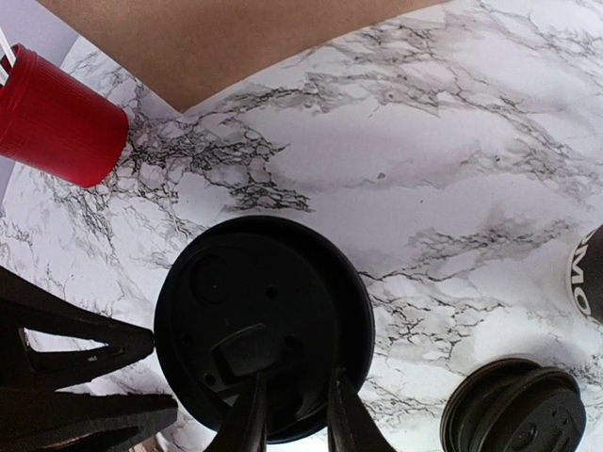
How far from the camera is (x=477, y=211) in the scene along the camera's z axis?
19.7 cm

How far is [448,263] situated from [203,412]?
0.556 feet

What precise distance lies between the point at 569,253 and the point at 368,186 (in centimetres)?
15.6

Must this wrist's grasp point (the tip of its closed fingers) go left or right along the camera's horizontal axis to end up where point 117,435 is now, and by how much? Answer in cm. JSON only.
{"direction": "left", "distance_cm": 6.3}

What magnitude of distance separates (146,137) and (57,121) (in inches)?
3.80

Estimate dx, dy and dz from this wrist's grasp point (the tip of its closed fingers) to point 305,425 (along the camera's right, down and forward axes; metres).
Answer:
(0.003, 0.020, 0.006)

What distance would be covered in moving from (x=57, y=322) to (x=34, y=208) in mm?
399

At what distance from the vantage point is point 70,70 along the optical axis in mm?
424

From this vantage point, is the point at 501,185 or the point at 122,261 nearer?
the point at 501,185

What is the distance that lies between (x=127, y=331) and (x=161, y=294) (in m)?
0.021

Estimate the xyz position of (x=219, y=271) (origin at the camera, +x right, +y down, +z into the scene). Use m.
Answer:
(-0.026, 0.017, 0.113)

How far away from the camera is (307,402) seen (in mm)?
97

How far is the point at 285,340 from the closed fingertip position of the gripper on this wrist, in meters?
0.016

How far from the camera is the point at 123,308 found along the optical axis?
271 millimetres

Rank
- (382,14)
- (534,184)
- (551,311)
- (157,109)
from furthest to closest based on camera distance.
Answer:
(157,109)
(382,14)
(534,184)
(551,311)

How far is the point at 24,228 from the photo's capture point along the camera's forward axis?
367 millimetres

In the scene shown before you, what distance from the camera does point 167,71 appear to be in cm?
24.3

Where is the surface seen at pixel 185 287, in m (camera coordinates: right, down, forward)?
(-0.041, 0.024, 0.116)

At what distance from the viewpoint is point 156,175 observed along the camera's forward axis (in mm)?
290

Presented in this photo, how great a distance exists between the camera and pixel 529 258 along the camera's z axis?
178 mm

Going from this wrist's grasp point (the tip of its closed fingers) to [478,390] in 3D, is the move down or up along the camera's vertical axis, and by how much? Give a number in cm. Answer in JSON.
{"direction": "down", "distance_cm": 5.2}

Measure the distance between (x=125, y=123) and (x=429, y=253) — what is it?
0.330 meters

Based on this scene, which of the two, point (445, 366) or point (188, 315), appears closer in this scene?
point (188, 315)

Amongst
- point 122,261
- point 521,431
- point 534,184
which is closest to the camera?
point 521,431

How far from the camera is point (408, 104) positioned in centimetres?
22.9

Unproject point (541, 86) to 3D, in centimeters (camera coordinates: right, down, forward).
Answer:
(20.3, -11.2, 19.6)

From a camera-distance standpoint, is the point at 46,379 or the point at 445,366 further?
the point at 445,366
